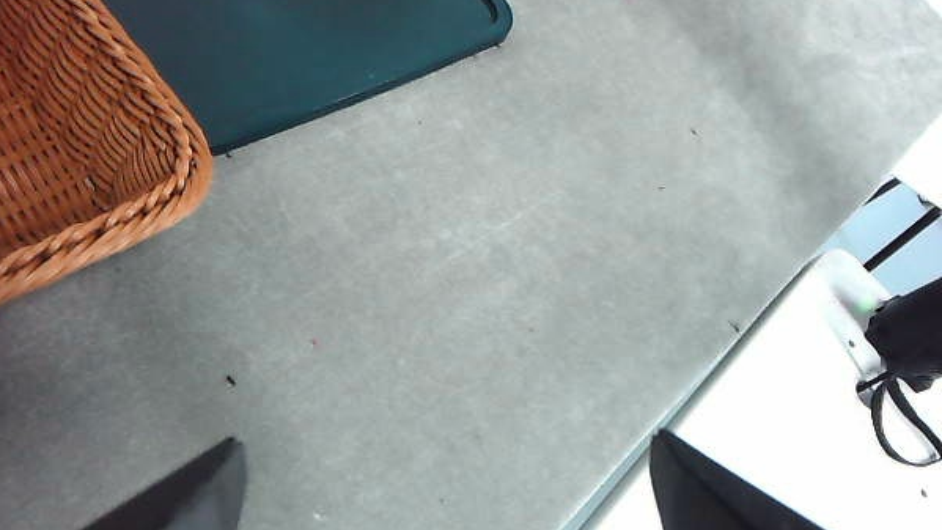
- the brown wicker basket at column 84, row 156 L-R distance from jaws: Left: 17 cm
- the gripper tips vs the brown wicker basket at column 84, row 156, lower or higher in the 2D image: Lower
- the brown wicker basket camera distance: 33 cm
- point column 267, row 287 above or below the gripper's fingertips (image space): Above
